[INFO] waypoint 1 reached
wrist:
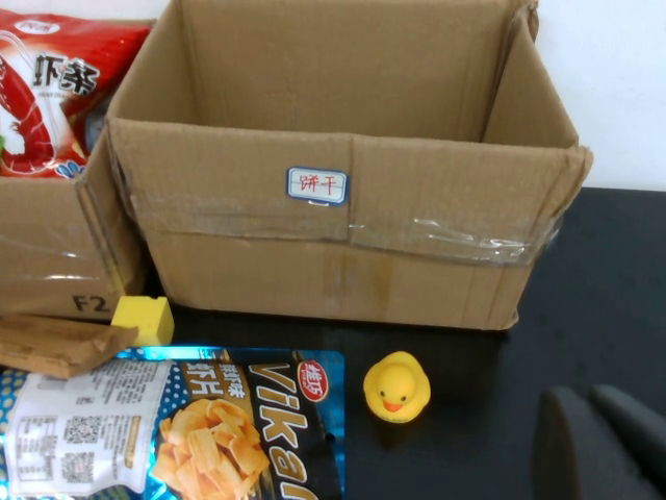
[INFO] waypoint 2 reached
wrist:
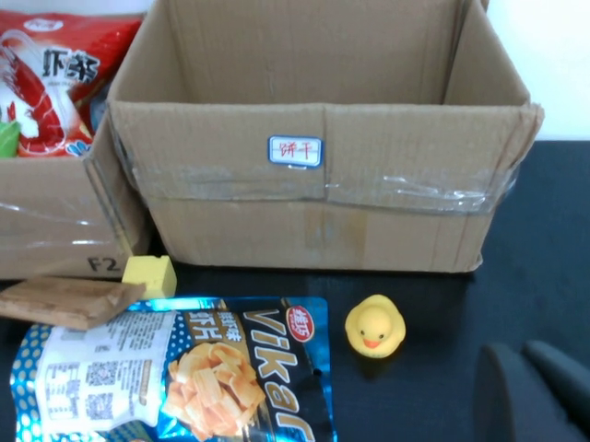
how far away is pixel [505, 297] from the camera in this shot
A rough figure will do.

48 cm

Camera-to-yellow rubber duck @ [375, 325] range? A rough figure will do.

43 cm

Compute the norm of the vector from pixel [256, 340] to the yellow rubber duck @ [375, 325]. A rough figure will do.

9 cm

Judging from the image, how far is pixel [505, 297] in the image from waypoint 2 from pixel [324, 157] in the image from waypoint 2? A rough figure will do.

22 cm

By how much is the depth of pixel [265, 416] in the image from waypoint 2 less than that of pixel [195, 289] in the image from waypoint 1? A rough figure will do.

10 cm

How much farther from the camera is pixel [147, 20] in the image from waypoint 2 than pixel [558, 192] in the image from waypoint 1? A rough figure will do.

10 cm

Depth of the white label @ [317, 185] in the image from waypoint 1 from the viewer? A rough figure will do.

39 cm

